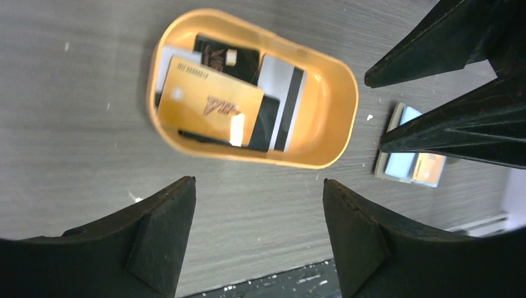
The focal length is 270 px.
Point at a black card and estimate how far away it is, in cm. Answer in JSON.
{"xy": [234, 60], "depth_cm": 23.1}
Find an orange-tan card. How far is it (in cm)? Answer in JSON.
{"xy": [211, 102], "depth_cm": 22.7}
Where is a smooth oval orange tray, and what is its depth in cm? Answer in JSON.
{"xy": [329, 99], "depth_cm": 29.1}
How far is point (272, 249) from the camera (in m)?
0.304
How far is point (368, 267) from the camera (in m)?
0.083
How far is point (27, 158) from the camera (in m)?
0.181
